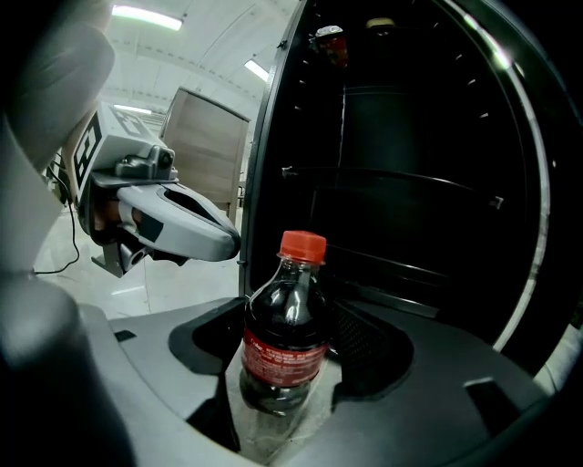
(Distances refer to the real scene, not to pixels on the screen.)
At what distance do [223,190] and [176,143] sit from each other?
36.7 cm

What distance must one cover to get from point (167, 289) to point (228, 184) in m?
0.694

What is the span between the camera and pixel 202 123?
0.547 metres

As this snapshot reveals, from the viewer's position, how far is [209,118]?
22.08 inches

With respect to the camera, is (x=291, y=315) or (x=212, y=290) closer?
(x=291, y=315)

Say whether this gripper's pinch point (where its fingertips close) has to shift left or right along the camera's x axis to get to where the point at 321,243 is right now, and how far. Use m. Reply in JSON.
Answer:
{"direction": "right", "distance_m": 0.025}

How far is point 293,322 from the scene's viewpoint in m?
0.064

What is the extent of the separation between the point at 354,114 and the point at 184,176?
78.7cm

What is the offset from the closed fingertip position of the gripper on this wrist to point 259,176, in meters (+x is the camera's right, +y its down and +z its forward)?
(-0.037, -0.129, 0.077)

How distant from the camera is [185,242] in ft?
0.298

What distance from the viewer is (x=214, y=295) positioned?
0.281m

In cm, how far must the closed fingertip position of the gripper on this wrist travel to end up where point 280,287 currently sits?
3.3

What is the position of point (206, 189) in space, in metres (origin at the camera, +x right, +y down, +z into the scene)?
(-0.470, -0.233, 0.685)

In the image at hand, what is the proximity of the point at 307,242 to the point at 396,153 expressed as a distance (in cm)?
45.4

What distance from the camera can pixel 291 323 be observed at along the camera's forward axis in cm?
6.4

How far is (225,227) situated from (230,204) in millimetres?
811

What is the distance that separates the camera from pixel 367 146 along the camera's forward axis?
35.9 centimetres

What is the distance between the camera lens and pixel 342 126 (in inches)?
15.03

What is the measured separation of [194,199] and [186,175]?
654 millimetres

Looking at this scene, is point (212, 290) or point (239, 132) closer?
point (212, 290)

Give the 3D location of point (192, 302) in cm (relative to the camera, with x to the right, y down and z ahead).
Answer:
(-21.1, 15.4, 24.2)

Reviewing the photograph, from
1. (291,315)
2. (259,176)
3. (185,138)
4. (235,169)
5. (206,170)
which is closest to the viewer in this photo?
(291,315)

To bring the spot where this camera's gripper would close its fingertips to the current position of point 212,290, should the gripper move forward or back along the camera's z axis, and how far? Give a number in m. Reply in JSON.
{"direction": "forward", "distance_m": 0.191}

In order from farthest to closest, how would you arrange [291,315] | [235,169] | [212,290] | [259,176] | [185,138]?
[235,169], [185,138], [212,290], [259,176], [291,315]

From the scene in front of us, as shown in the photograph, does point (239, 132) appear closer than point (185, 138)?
No

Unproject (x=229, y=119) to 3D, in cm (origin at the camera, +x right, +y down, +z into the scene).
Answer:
(-36.8, -66.6, 65.6)

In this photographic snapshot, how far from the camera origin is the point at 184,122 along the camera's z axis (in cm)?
47.4
